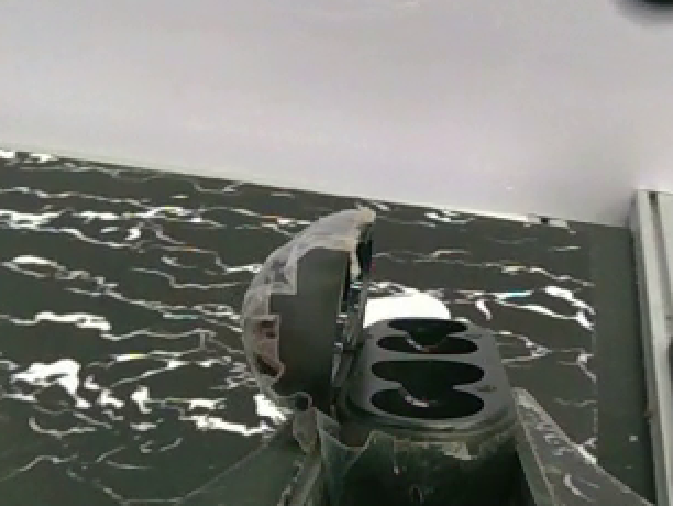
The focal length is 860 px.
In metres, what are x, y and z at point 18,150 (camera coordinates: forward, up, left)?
(0.806, 0.090, 0.282)

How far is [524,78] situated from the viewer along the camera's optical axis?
73.2cm

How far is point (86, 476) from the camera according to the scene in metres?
0.497

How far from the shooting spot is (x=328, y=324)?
0.356 ft

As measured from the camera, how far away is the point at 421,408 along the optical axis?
114 millimetres

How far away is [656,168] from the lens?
2.483 feet

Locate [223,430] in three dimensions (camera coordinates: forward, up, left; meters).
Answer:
(0.528, -0.108, 0.068)

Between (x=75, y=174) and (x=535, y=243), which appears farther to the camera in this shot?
(x=75, y=174)

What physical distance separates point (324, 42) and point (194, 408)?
35.7 centimetres

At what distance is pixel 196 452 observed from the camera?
20.17 inches

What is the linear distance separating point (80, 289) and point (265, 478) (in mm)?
567

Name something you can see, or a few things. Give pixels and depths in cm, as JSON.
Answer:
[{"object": "charging case", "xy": [425, 392], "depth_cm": 12.4}]

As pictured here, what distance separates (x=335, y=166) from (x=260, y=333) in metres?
0.703

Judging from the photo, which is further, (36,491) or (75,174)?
(75,174)

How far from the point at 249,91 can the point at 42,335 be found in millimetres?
306

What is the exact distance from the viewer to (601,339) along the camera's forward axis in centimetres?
60.1

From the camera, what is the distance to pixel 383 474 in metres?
0.103

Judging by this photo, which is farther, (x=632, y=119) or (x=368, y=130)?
(x=368, y=130)
